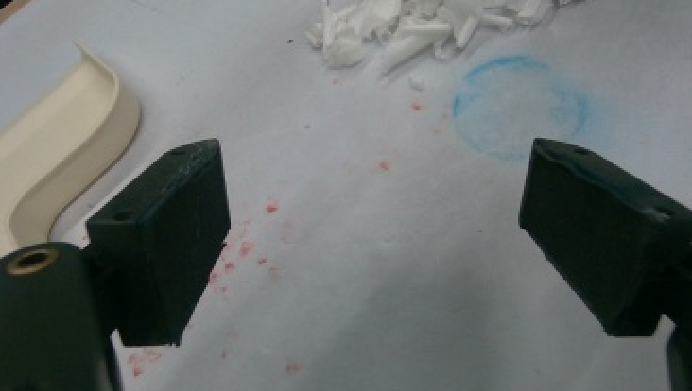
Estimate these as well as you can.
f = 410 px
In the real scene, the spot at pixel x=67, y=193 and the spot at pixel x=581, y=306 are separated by 206 millimetres, point to point.
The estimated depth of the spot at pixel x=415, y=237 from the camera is 134 millimetres.
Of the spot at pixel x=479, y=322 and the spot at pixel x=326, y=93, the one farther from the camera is the spot at pixel x=326, y=93.
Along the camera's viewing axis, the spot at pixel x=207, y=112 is 197 millimetres out.
